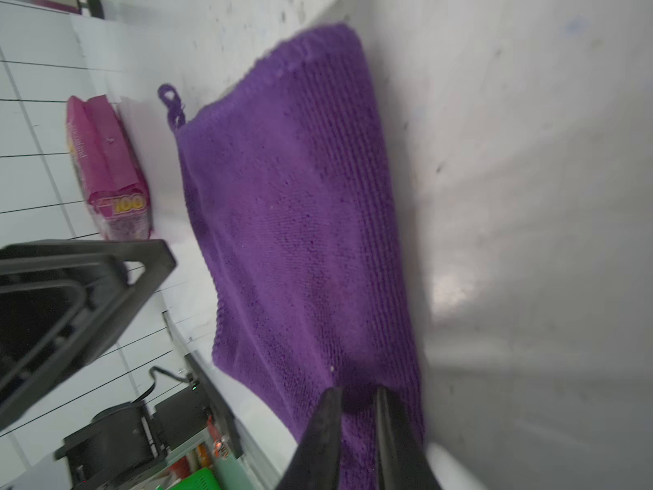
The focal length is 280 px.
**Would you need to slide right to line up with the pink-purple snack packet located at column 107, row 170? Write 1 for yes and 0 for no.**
0

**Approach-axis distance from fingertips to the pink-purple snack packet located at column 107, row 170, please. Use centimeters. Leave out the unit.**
25.3

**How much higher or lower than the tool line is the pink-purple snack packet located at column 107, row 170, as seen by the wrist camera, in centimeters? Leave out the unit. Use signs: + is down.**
-1.9

